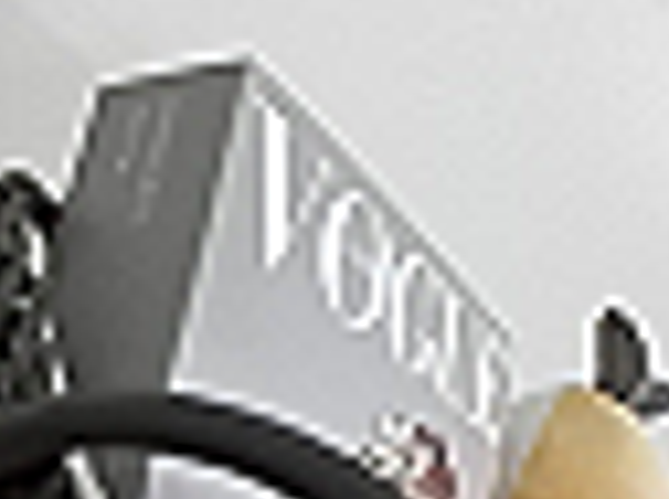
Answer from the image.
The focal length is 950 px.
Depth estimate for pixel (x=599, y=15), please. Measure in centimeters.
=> About 62.0cm.
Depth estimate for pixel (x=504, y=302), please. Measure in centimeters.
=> About 82.1cm.
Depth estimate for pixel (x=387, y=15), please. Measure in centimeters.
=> About 54.0cm.
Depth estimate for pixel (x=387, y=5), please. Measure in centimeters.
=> About 53.4cm.
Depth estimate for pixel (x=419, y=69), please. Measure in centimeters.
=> About 57.9cm.
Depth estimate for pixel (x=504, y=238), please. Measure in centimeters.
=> About 75.1cm.
